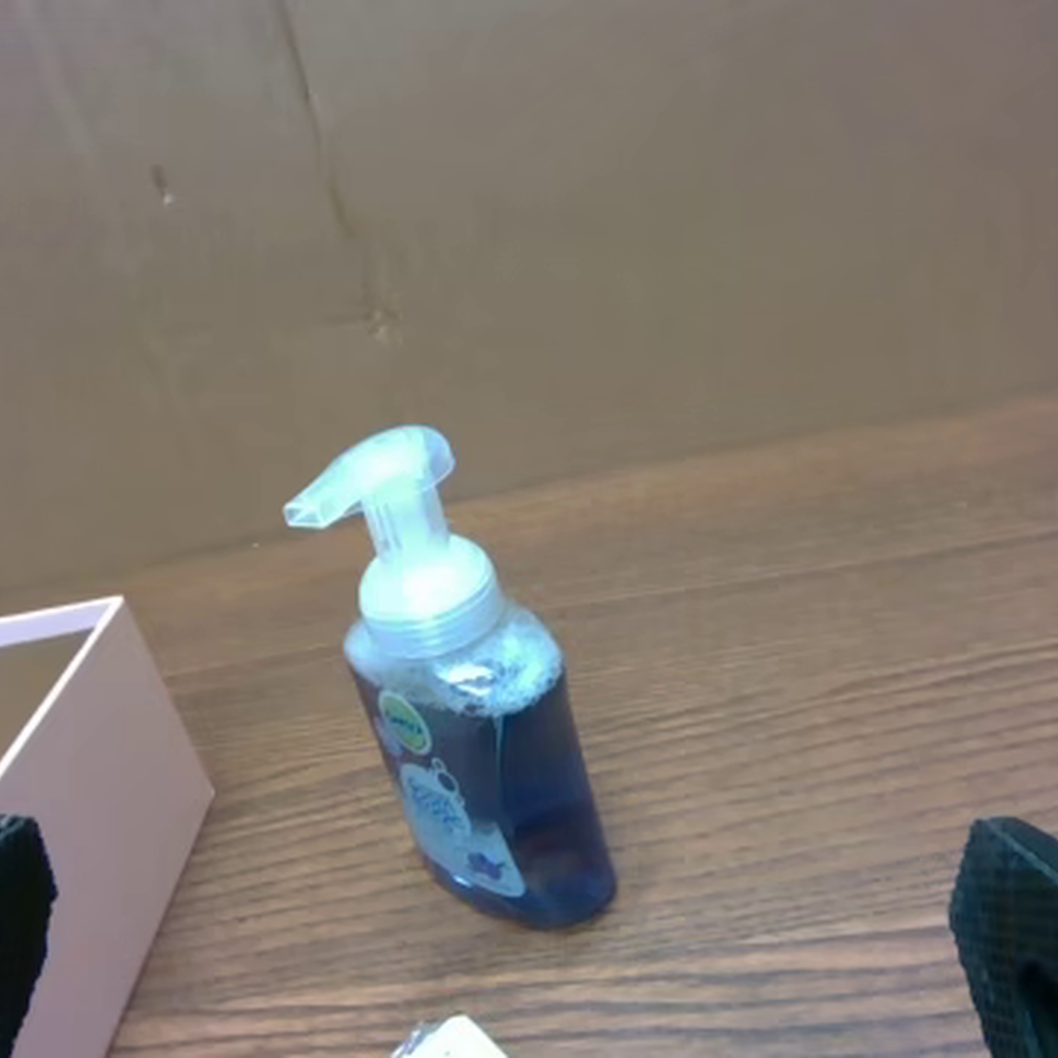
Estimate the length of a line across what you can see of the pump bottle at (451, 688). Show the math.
Actual size: about 6.5 cm
Opposite edges: (367, 722), (558, 647)
Size in the image = sqrt((558 - 367)^2 + (722 - 647)^2) = 205 px
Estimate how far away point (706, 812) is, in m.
0.344
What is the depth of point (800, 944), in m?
0.288
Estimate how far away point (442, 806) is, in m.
0.294
